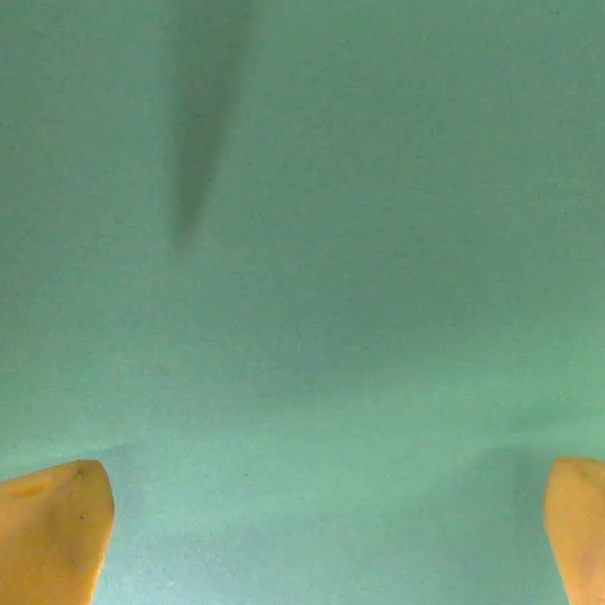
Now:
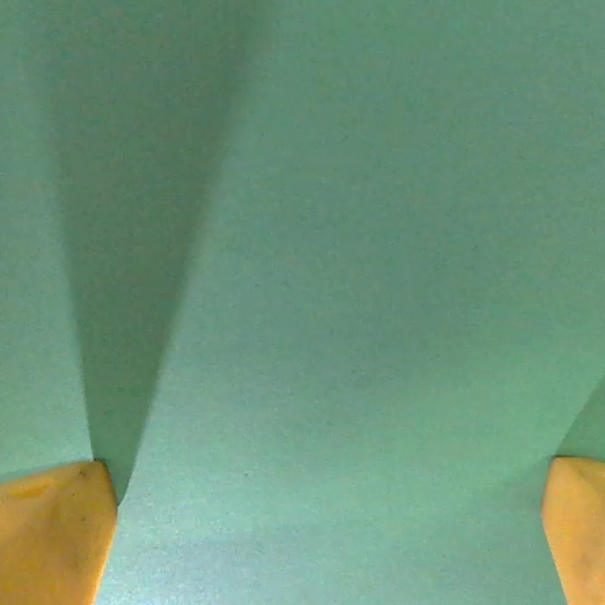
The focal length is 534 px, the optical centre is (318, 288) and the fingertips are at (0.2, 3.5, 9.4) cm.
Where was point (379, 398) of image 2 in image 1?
[365, 386]
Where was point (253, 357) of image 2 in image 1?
[247, 351]
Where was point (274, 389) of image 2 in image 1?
[268, 380]
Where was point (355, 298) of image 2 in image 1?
[347, 291]
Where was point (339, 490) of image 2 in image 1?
[329, 478]
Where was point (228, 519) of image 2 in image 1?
[226, 511]
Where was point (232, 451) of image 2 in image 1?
[228, 444]
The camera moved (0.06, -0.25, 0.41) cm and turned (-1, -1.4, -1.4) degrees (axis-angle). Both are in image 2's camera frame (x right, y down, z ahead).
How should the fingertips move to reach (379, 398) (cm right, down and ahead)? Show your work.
Match in image 1: (365, 386)
Lens distortion: small
Without the rotation = (365, 386) rotated by (1, 1.4, 1.4) degrees = (376, 378)
Shift in y = 378 - 398 = -20 px
Pixels from centre = 378 - 288 = 90 px
Depth = (focal length * move down - pixels from centre * move ahead) / shift = (534 * (-0.25) - 90 * 0.41) / (-20) = (-133.5 - 36.9) / (-20) = -170.4 / (-20) = 8.5 cm
Right of the camera = (x - centre x) * depth / focal length = (379 - 318) * 8.5 / 534 = 1.0 cm
Down from the camera = (y - centre y) * depth / focal length = (398 - 288) * 8.5 / 534 = 1.8 cm
From the fingertips = (right, down, depth) - fingertips = (1.0, 1.8, 8.5) - (0.2, 3.5, 9.4) = (0.8, -1.7, -0.9) cm
Would closing now pinch that exact spot? no
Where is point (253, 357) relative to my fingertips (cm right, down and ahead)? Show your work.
Match in image 1: (247, 351)
Lens distortion: small, but the point shifts too little to triangulate reliably
Depth by eye ~ 8.4 cm
Right of the camera = (x - centre x) * depth / focal length = (253 - 318) * 8.4 / 534 = -1.0 cm
Down from the camera = (y - centre y) * depth / focal length = (357 - 288) * 8.4 / 534 = 1.1 cm
From the fingertips = (right, down, depth) - fingertips = (-1.0, 1.1, 8.4) - (0.2, 3.5, 9.4) = (-1.2, -2.4, -1.0) cm
Would closing now pinch that exact spot? no
